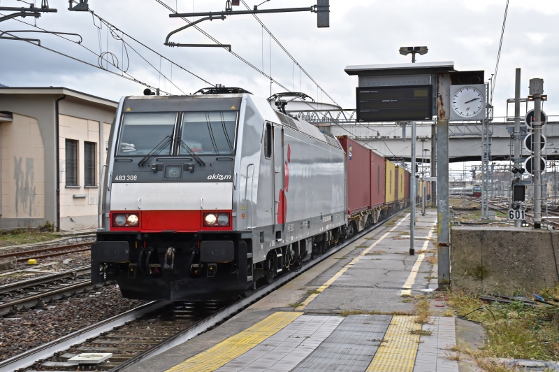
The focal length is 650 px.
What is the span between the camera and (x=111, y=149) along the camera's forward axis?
9.55 metres

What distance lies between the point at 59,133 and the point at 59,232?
3.85 meters

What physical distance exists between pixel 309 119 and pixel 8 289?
27249 millimetres

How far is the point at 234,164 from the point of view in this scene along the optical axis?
29.9 feet

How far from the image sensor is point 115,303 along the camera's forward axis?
407 inches

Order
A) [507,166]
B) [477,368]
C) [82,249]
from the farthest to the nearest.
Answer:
[507,166]
[82,249]
[477,368]

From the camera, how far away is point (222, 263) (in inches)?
360

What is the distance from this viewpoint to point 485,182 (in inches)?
1272

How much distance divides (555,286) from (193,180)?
5.48 metres

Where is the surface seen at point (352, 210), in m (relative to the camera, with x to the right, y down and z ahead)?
(2.40, 0.81, 21.34)

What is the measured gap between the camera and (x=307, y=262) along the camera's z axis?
1537 centimetres

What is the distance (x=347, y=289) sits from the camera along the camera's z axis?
35.0ft

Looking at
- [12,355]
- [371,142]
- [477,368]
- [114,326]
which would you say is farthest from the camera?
[371,142]

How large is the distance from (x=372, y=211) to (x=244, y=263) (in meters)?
19.9

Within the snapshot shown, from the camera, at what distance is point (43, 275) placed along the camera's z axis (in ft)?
44.7

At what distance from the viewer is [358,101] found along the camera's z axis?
11.5m

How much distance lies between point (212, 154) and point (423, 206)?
2982 cm

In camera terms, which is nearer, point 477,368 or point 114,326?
point 477,368

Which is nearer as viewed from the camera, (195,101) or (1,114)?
(195,101)

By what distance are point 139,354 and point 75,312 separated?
3064mm

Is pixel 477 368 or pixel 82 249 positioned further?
pixel 82 249

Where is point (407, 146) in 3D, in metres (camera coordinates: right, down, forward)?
(10.35, -3.19, 52.50)

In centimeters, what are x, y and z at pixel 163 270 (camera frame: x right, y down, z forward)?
(-160, 117, 895)
